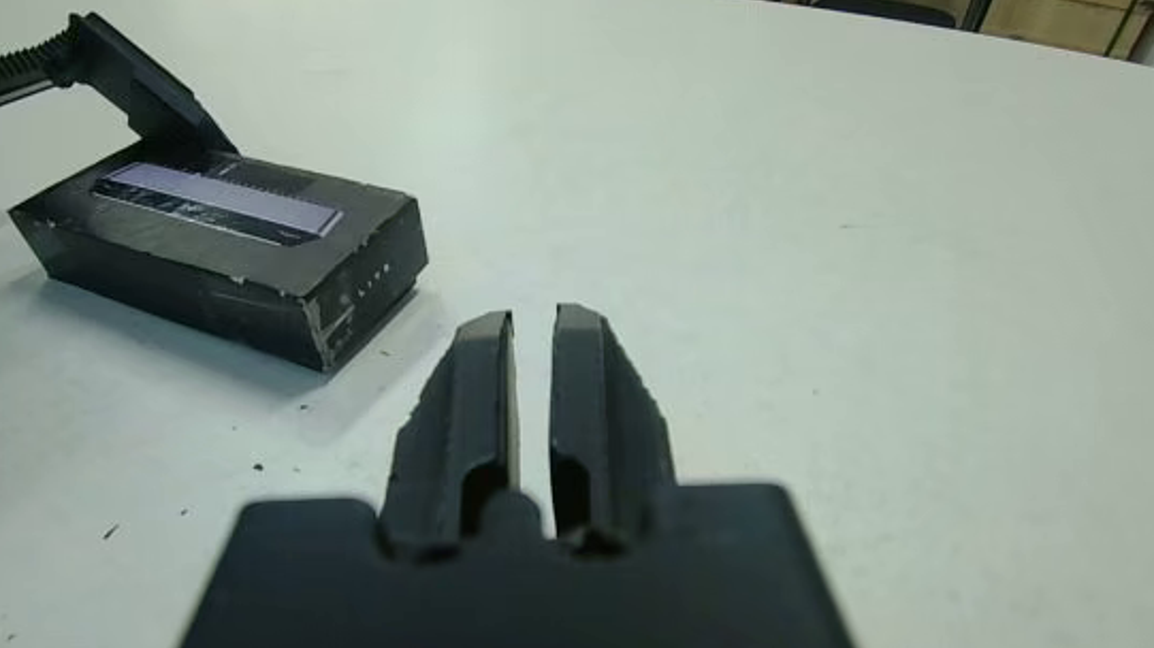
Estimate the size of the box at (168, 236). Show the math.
True size ~ 12.1 cm
Endpoints: (22, 203), (407, 292)
Apparent size = sqrt((407 - 22)**2 + (292 - 203)**2) = 395 px
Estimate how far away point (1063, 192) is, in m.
0.28
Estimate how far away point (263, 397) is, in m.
0.17
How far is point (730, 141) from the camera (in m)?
0.31
